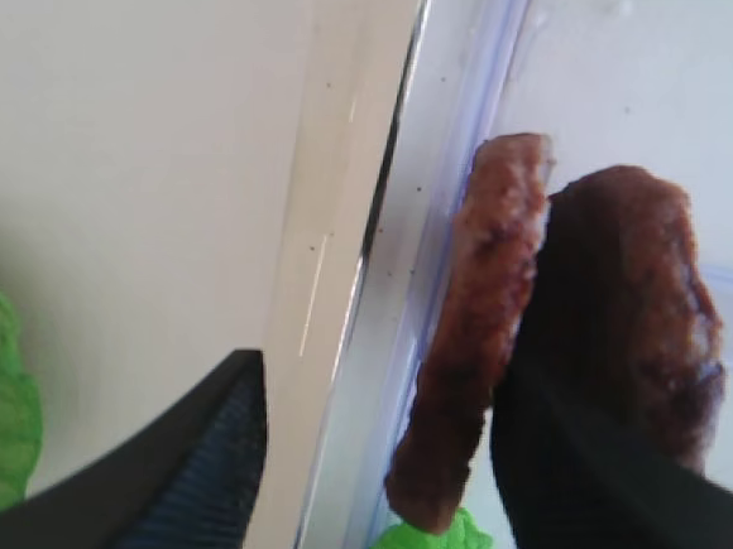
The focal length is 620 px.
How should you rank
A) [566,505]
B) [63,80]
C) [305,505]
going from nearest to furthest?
[566,505] < [63,80] < [305,505]

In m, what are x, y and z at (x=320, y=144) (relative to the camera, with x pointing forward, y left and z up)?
(0.180, 0.013, 0.038)

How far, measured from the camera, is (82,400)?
0.206 meters

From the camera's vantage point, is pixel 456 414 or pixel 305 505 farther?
pixel 305 505

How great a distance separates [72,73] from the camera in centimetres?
17.2

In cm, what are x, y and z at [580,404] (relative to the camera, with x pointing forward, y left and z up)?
(9.5, -3.3, -2.0)

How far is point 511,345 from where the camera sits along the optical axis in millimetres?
109

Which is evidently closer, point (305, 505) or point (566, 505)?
point (566, 505)

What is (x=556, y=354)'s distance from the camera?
13.7 centimetres

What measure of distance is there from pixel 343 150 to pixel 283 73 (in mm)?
27

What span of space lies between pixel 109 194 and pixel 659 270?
5.87 inches

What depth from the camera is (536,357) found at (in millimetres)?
147

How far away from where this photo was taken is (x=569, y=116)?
179 mm

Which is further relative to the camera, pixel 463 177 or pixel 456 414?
pixel 463 177

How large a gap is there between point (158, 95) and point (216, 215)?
37 millimetres

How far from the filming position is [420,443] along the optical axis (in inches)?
4.59

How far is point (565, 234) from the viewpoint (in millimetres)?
145

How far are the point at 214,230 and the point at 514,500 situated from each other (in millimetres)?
120

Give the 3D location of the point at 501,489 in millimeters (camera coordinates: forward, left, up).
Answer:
(115, -25, -40)

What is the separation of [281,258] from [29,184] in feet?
0.245

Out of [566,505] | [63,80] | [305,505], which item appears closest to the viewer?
[566,505]

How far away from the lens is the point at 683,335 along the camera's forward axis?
0.103m

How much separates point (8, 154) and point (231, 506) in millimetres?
133
